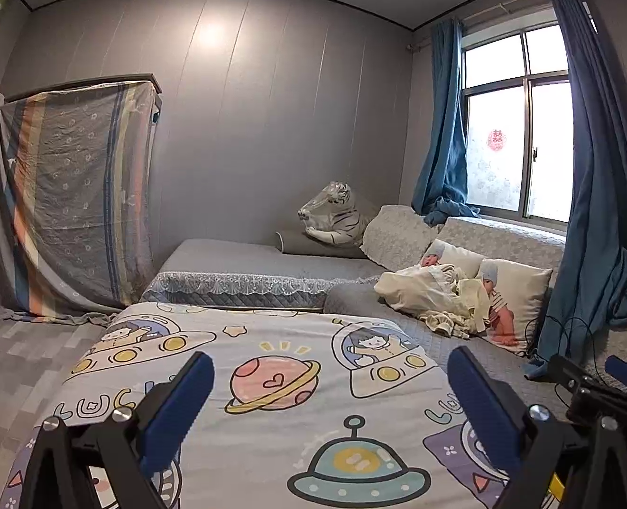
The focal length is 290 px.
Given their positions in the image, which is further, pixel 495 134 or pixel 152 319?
pixel 495 134

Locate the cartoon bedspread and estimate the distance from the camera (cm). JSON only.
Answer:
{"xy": [283, 422], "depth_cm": 36.6}

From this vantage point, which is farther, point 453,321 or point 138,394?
point 453,321

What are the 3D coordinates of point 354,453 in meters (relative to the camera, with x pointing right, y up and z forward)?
(0.051, -0.261, 0.316)

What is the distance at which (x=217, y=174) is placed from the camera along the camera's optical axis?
2238mm

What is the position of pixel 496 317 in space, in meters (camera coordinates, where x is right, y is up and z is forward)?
(0.751, -0.254, 1.012)

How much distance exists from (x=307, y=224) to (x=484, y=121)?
66.85 inches

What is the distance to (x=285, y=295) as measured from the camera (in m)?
1.526

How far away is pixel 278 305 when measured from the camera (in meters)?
1.519

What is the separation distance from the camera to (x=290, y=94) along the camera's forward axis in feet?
7.414

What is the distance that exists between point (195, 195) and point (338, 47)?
1900mm

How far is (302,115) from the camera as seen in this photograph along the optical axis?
2.332 metres

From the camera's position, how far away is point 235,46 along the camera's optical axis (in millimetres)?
2004

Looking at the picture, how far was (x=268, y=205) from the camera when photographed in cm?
242.0

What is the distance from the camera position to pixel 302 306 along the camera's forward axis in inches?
61.23

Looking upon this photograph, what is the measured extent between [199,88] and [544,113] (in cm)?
261.8

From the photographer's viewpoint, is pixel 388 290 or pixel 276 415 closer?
pixel 276 415

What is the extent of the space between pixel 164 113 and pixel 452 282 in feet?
7.860
